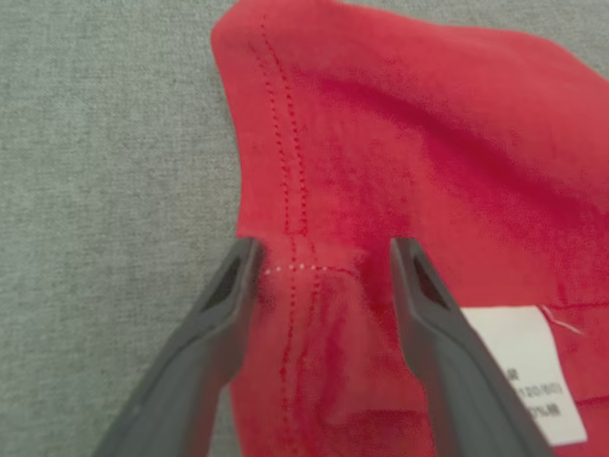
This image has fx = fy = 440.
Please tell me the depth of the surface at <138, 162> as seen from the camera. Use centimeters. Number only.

11.8

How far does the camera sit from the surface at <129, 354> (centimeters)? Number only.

10.1

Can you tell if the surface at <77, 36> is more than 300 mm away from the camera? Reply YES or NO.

NO

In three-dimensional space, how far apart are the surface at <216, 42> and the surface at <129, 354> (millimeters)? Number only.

91

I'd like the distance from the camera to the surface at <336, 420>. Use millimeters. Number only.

101

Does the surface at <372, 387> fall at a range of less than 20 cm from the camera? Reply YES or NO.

YES

